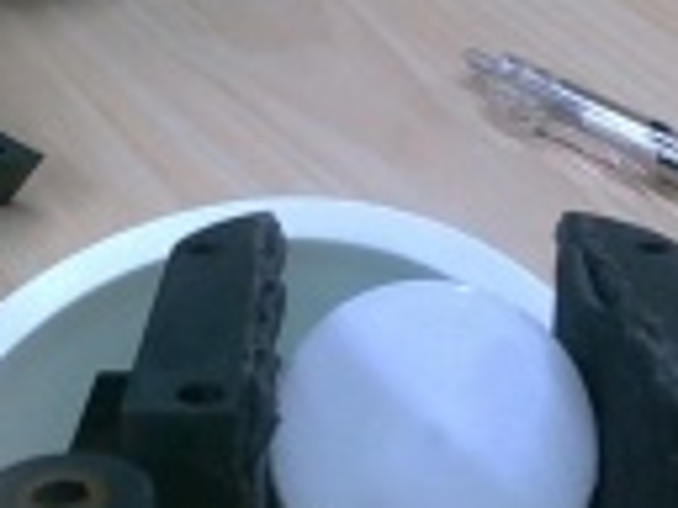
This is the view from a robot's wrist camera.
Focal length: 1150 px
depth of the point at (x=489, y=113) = 29 cm
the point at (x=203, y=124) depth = 31 cm
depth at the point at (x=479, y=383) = 9 cm
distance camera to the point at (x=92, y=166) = 30 cm
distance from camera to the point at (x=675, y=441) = 8 cm
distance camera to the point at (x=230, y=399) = 8 cm
